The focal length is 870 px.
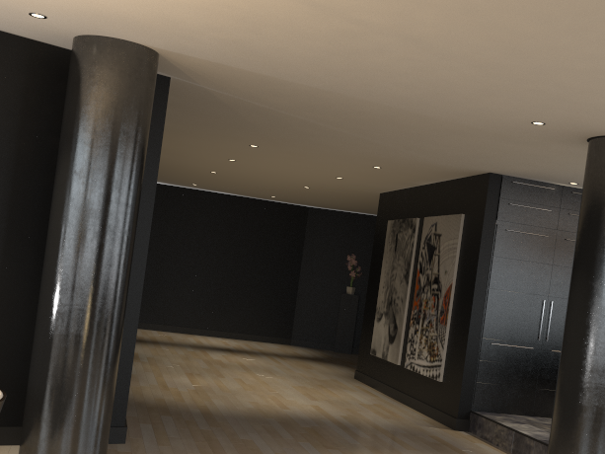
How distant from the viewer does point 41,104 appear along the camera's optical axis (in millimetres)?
6057

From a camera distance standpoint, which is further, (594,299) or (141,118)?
(594,299)

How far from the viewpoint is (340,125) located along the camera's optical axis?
7.62 metres

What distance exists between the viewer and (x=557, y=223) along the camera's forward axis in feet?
30.3

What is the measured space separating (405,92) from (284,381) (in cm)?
612

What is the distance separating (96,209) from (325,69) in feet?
5.59

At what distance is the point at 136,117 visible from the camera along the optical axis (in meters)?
5.72

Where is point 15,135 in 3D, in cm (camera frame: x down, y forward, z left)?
(-60, 596, 190)

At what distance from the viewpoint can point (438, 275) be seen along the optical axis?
9.96 metres

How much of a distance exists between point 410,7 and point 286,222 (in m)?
12.9

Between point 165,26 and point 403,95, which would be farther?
point 403,95

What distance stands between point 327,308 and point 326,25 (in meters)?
12.6

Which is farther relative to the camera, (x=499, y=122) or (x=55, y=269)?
(x=499, y=122)

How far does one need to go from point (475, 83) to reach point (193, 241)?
1164 cm

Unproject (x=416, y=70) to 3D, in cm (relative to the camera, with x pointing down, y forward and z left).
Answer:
(-95, 533, -70)

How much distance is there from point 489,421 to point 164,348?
626 centimetres

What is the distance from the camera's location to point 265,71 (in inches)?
235

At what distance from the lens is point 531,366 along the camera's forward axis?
9138mm

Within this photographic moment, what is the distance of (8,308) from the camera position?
5958mm

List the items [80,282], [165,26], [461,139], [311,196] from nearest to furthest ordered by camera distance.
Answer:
[165,26]
[80,282]
[461,139]
[311,196]

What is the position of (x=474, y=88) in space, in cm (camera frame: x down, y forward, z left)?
(-88, 557, -110)

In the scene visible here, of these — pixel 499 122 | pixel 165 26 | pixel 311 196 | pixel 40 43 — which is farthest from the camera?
pixel 311 196

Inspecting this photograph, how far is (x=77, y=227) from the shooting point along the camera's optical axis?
5.57 m
